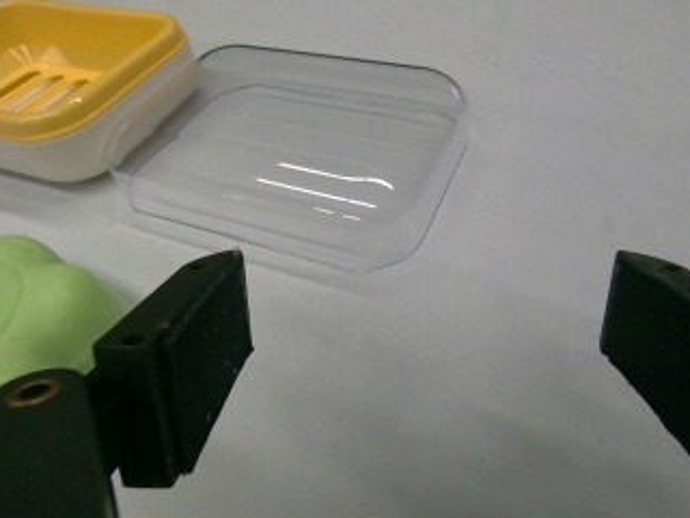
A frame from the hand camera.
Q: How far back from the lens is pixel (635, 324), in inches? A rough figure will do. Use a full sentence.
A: In camera coordinates, pixel (635, 324) has a depth of 3 inches.
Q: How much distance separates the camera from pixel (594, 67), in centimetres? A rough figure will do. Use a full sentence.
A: Pixel (594, 67) sits 22 centimetres from the camera.
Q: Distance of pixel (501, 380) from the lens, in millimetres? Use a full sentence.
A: Along the camera's viewing axis, pixel (501, 380) is 127 millimetres out.
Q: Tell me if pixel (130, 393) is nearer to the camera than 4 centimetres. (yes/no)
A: no
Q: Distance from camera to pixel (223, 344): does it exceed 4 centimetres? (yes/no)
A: yes
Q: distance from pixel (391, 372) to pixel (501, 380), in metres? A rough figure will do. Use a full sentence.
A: The segment joining pixel (391, 372) and pixel (501, 380) has a length of 0.03 metres.
